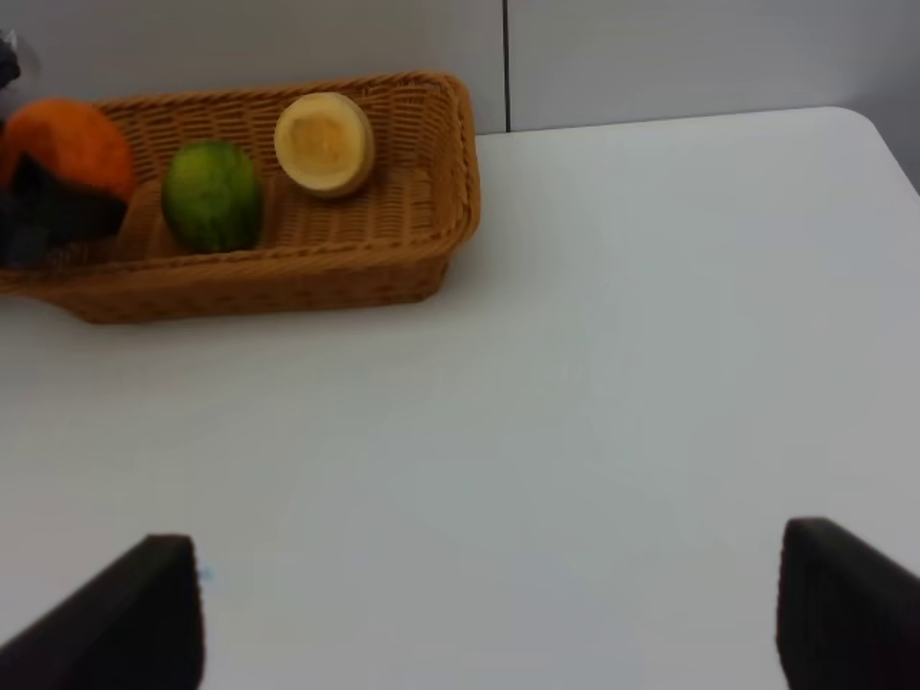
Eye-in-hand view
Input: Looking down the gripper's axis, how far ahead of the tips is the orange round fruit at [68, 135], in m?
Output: 0.382 m
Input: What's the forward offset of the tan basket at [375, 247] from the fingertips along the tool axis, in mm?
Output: 374 mm
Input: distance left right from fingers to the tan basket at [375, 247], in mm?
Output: 49 mm left
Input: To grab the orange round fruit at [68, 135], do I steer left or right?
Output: Left
